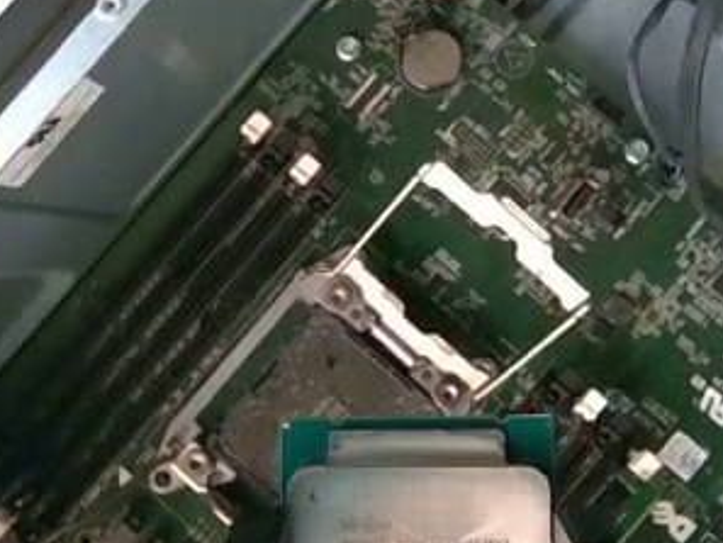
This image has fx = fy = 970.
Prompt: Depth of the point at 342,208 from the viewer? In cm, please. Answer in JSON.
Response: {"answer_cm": 31.8}

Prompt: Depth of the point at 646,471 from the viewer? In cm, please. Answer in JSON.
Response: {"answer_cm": 29.9}

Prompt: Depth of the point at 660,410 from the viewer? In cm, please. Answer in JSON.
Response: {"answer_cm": 31.7}

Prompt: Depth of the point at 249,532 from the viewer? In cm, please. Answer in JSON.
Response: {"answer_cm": 15.1}

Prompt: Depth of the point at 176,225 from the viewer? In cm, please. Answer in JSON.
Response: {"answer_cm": 31.7}

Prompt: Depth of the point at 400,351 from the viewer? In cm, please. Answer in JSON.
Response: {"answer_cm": 31.1}

